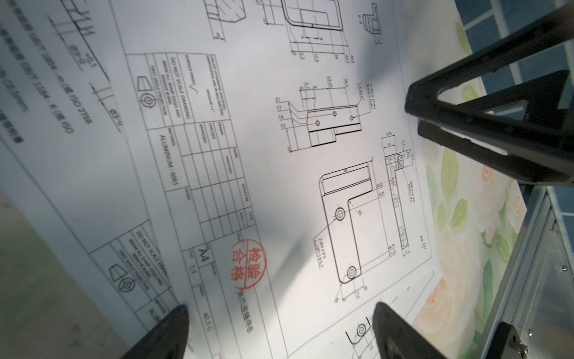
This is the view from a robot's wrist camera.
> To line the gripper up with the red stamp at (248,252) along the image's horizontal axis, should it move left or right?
Left
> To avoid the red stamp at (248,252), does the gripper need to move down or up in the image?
Down
